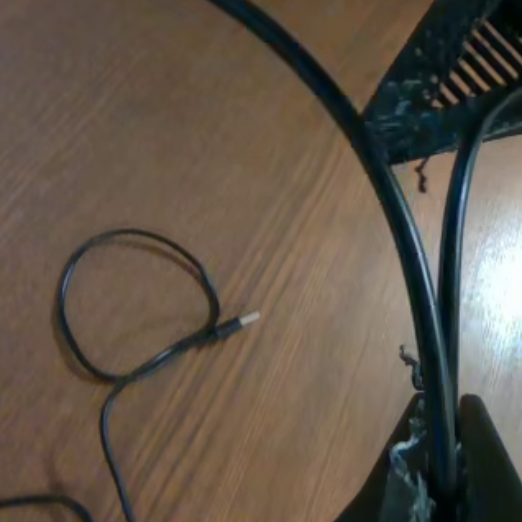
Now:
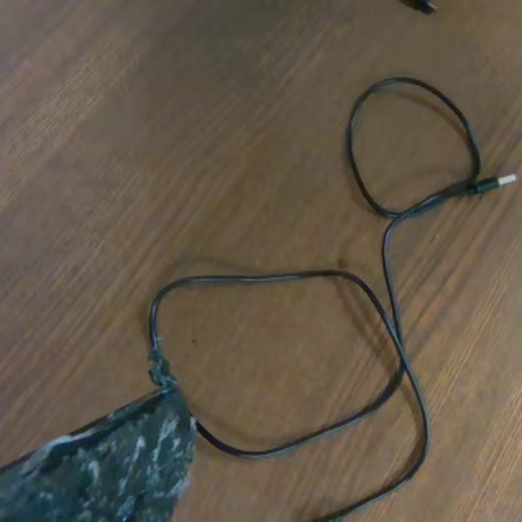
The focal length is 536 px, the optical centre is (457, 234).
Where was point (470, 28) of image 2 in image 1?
[200, 170]
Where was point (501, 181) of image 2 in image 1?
[244, 321]
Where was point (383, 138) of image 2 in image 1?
[104, 295]
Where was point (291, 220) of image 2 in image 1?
out of view
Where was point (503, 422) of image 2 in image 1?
out of view
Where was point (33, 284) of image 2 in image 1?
out of view
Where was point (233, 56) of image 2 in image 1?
out of view
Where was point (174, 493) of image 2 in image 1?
on the gripper
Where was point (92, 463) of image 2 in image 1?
on the gripper
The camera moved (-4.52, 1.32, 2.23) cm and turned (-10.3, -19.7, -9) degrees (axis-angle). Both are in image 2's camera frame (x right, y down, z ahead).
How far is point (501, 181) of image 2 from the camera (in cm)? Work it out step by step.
Same point in image 1: (244, 321)
Lens distortion: small
With the camera's turn undone = (244, 321) rotated by (10.3, 19.7, 9) degrees = (437, 203)
Shift in x = 437 - 501 = -64 px
Pixels from centre = 437 - 457 = -20 px
Depth = (focal length * move right - pixels from centre * move ahead) / shift = (536 * (-4.52) - (-20) * 2.23) / (-64) = (-2422.72 - (-44.6)) / (-64) = -2378.12 / (-64) = 37.2 cm
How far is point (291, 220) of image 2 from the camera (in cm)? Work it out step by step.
Same point in image 1: out of view, so can't triangulate
Depth by eye: about 34.6 cm
